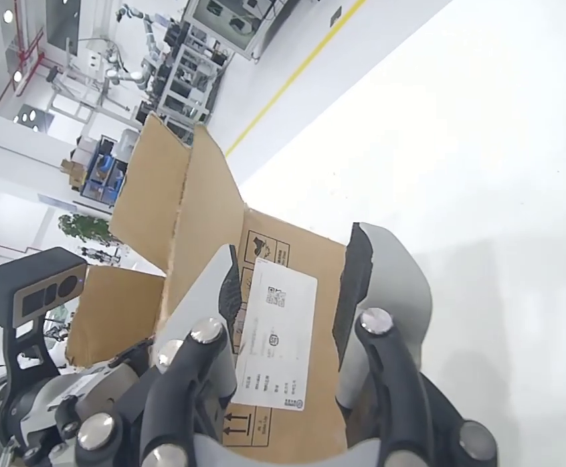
Prompt: I'd like the distance from the camera to the spot at (249, 66).
Response: Roughly 3.84m from the viewpoint.

Prompt: If I'm looking through this camera, how far away is the spot at (254, 27)?
Response: The depth is 3.34m.

Prompt: Is it the spot at (292, 108) or the spot at (1, 201) that's closer to the camera?
Response: The nearer one is the spot at (292, 108).

Prompt: Distance between the spot at (292, 108) and the spot at (1, 201) please
Response: Straight line: 6.52m.

Prompt: does the camera sit more than 2m from the spot at (70, 223)
Write 1 for yes and 0 for no.
Response: 1

Prompt: Could you estimate how far the spot at (394, 291) is from the camera?
Response: 0.09m from the camera.

Prompt: What's the z-distance of the spot at (75, 126) from the camera?
Response: That's 5.88m.

Prompt: Estimate how far the spot at (75, 126) lies from the spot at (394, 291) in the physical scene.
Response: approx 7.17m

